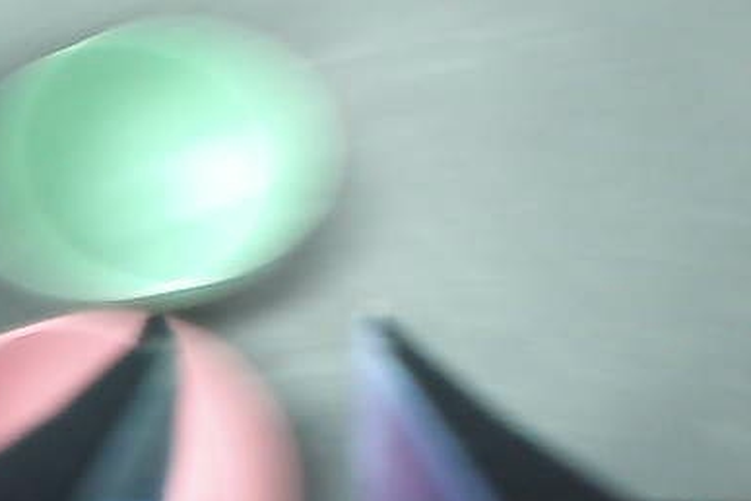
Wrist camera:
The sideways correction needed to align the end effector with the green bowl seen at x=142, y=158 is 7 cm left.
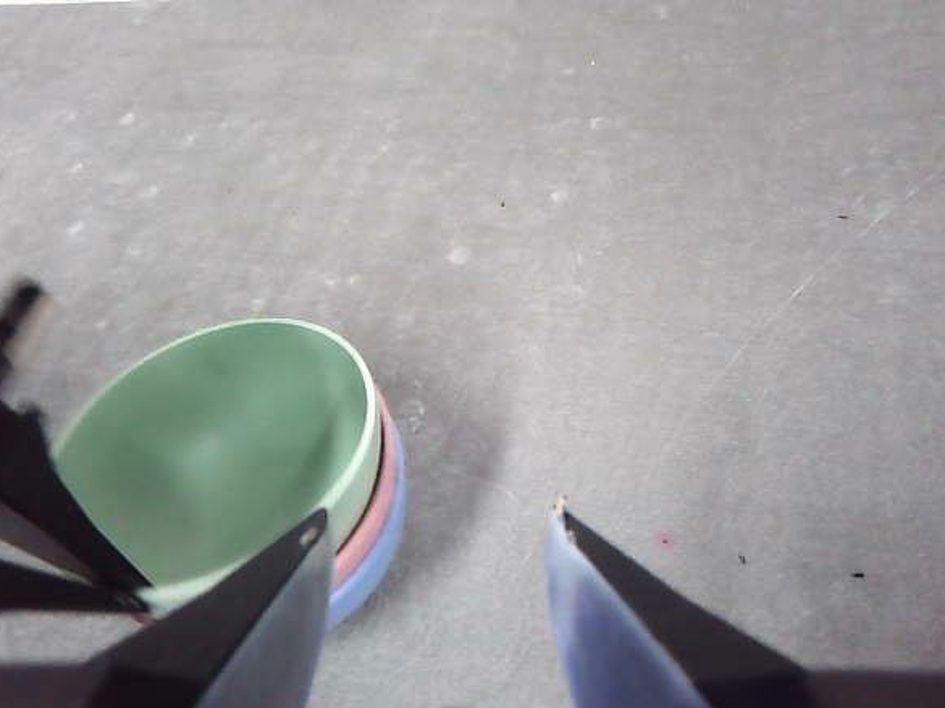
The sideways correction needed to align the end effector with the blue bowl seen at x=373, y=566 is 3 cm left.
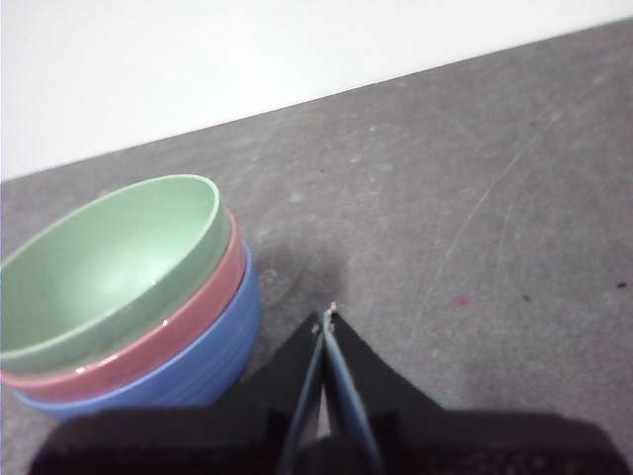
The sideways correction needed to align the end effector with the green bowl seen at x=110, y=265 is 15 cm left.
